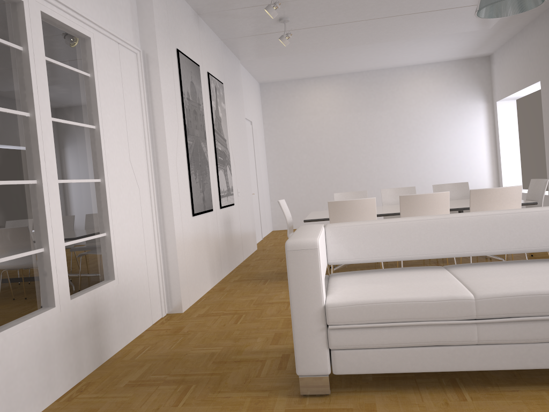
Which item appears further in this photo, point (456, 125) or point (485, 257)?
point (456, 125)

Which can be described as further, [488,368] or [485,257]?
[485,257]

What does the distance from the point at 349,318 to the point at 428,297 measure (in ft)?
1.37

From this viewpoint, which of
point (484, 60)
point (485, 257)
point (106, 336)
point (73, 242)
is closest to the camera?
point (73, 242)

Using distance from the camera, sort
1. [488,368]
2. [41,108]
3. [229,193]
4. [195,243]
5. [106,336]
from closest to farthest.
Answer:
[488,368] < [41,108] < [106,336] < [195,243] < [229,193]

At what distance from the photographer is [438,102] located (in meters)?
10.7

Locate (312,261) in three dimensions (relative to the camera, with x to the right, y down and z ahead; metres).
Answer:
(0.20, 0.34, 2.50)

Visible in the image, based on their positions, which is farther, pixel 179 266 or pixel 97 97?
pixel 179 266

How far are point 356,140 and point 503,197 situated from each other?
21.7 ft

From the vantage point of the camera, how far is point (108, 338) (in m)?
3.46

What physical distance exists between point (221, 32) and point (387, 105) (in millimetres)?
5339

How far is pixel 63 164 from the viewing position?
10.4 feet

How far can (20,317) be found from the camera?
8.64 feet

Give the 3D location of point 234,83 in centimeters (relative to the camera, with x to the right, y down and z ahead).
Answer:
(-65, -182, 772)

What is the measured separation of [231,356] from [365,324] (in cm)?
119

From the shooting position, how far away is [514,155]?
33.8ft

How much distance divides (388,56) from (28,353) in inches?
346

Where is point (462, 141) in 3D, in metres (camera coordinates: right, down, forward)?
(4.23, -1.23, 10.66)

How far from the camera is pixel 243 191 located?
25.2ft

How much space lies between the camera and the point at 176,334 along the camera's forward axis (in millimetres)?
3885

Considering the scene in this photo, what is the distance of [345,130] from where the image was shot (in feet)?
36.2

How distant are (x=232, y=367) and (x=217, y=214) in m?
3.14

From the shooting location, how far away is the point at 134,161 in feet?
13.6
